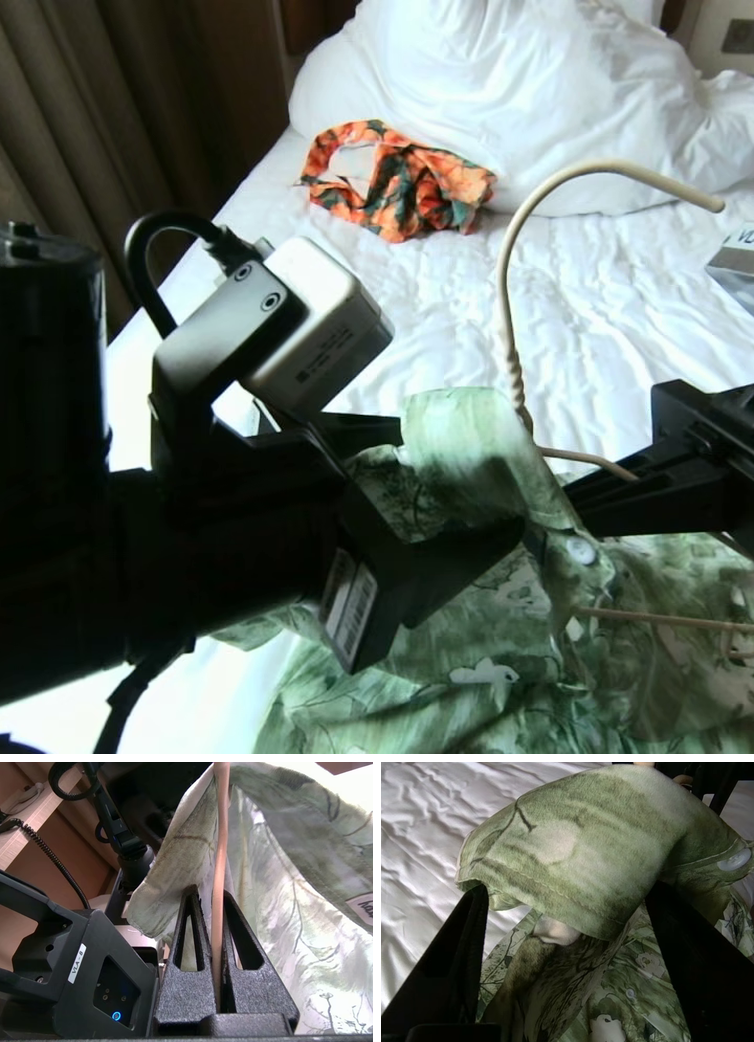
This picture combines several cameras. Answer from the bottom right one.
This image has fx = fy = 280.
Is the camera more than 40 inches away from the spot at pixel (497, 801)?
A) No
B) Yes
A
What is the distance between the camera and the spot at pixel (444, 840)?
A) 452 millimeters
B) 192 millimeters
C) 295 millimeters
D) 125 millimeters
A
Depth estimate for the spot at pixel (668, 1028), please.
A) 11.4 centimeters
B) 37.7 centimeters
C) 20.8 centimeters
B
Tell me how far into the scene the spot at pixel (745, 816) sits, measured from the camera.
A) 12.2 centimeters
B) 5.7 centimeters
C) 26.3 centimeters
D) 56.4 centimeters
D
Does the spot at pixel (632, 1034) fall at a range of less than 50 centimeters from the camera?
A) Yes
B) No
A
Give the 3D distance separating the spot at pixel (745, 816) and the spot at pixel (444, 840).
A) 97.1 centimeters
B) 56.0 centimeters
B
